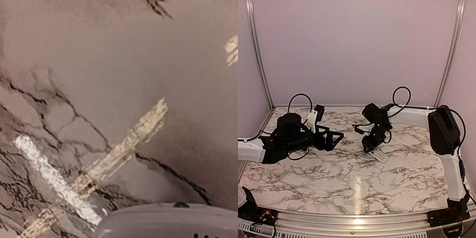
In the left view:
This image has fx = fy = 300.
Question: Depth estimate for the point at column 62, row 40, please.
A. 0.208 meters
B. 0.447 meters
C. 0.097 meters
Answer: C.

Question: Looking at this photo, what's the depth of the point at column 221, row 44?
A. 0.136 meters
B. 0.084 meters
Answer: B.

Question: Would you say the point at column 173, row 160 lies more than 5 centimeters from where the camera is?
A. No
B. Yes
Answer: B.

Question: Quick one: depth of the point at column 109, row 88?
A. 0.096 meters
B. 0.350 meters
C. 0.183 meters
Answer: A.

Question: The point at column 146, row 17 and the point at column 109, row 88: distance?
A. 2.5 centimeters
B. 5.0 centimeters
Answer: A.

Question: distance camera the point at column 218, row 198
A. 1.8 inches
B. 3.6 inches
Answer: B.

